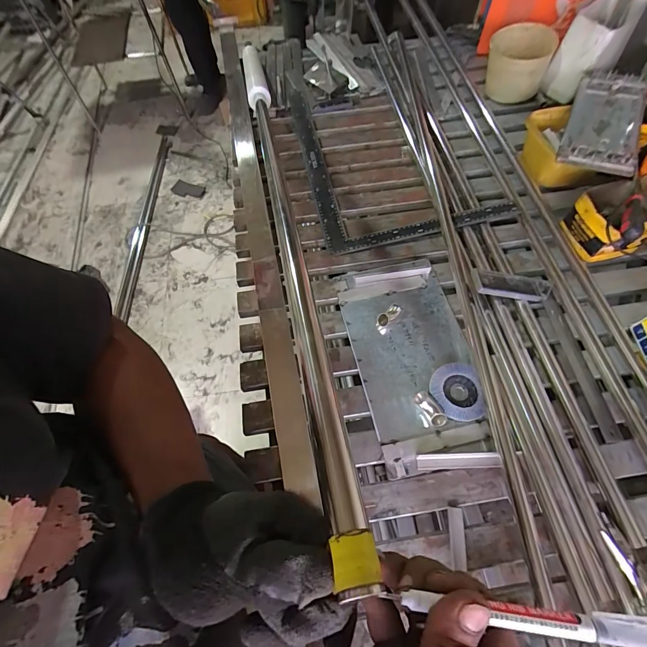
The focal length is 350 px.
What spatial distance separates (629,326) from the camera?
0.617 m

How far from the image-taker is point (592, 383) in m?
0.583

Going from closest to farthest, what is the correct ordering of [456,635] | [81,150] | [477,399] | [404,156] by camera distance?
[456,635] < [477,399] < [404,156] < [81,150]

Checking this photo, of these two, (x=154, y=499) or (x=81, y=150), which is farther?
(x=81, y=150)

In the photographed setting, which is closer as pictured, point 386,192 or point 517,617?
point 517,617

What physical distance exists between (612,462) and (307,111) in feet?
3.307

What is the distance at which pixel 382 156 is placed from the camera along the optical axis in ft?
2.821

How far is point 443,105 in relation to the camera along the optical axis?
2.967 feet

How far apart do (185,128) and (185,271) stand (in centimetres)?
121.5

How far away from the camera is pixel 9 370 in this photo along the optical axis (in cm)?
24.3

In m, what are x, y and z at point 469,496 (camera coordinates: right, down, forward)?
(0.214, 0.254, 0.512)

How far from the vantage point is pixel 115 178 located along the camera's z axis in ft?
6.810

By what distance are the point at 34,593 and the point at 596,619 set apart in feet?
1.051

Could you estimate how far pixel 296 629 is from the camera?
17.9cm

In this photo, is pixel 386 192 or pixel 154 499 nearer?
pixel 154 499

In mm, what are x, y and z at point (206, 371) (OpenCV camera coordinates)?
(-509, 212, 1526)

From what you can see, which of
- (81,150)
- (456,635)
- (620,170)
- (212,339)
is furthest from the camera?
(81,150)

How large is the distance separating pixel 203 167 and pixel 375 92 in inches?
60.23

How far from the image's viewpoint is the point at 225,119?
2.284 meters

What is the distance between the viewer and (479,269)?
0.604 metres

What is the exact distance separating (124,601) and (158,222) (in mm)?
2015

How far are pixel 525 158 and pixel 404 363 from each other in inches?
23.11

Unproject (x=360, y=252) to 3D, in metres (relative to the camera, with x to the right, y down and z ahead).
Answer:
(0.076, -0.147, 0.722)
